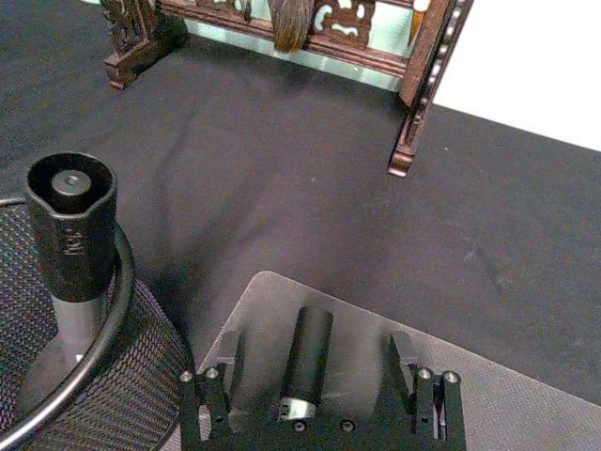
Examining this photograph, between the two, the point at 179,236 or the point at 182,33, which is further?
the point at 182,33

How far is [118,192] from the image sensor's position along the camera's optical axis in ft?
0.842

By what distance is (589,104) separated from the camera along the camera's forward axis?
27.8 centimetres

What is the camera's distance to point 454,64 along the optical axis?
297mm

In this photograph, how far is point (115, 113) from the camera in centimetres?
30.5

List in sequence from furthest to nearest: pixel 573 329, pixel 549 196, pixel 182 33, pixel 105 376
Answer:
pixel 182 33 > pixel 549 196 > pixel 573 329 > pixel 105 376

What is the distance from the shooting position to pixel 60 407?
90mm

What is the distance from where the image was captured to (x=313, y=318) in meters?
0.187

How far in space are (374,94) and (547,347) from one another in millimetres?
237

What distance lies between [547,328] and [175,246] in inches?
8.86

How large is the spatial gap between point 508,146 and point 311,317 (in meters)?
0.228

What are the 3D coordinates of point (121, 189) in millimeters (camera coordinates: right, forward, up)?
(-124, 258, 26)

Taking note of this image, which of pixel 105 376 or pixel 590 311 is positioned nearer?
pixel 105 376

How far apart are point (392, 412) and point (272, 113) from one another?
238mm

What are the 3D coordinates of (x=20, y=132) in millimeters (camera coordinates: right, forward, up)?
(-217, 286, 73)

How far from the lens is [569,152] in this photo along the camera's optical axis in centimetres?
29.6

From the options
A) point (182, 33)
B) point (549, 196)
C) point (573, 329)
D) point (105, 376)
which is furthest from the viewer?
point (182, 33)

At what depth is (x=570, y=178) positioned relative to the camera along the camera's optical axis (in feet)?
0.919

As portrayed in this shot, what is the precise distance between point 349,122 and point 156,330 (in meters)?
0.230

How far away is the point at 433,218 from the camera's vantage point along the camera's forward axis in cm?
25.3

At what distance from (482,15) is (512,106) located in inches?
3.11

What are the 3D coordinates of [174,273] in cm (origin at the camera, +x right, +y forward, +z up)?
(-7.4, 22.1, -2.9)
